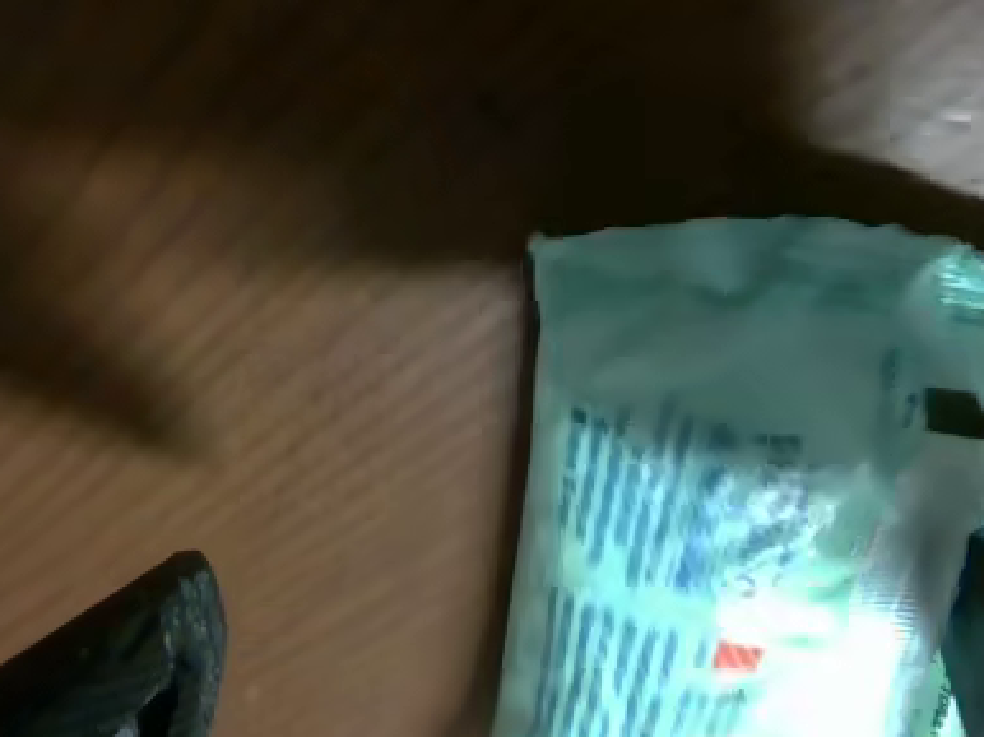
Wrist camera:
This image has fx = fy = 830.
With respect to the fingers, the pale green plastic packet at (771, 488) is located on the right.
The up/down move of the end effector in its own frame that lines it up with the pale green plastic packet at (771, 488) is 2.0 centimetres up.
